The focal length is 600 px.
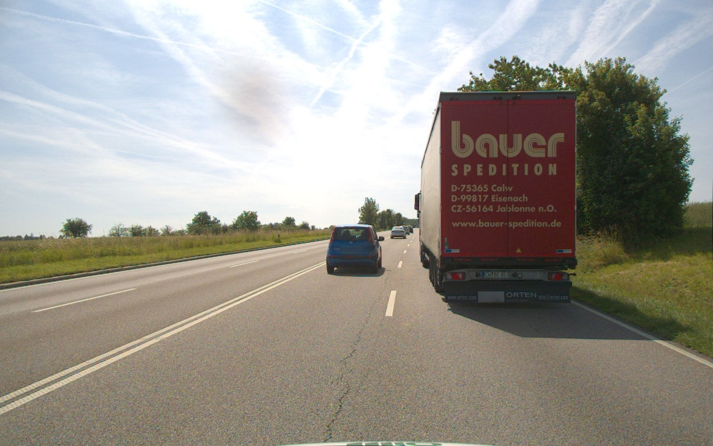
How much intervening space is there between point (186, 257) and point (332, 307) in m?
17.9

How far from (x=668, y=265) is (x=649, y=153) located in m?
5.25

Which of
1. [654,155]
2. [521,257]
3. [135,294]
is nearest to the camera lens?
[521,257]

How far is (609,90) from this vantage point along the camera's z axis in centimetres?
2247

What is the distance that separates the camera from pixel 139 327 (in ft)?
30.7

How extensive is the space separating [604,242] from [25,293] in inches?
664

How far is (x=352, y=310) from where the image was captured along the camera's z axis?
11.1 meters

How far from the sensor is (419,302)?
12133 mm

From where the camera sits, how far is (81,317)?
1044cm

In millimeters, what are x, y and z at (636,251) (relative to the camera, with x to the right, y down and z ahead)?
(8858, 996, 19362)

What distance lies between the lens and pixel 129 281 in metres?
16.9

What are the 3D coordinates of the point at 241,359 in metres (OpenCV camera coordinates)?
(-1.40, 1.55, 6.97)

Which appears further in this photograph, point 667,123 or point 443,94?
point 667,123

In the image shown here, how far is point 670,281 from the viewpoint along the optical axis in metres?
14.3

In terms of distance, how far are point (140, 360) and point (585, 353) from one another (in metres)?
5.29

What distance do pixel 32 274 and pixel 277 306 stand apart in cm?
967

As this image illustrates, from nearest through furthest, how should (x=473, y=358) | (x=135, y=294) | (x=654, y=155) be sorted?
(x=473, y=358), (x=135, y=294), (x=654, y=155)

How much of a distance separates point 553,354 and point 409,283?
29.5 feet

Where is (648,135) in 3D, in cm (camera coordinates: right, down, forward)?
(965, -269, 2020)

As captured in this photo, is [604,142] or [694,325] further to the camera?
[604,142]

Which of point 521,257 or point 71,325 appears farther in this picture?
point 521,257

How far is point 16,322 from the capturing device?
980 cm

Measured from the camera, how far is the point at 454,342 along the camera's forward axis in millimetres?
8061
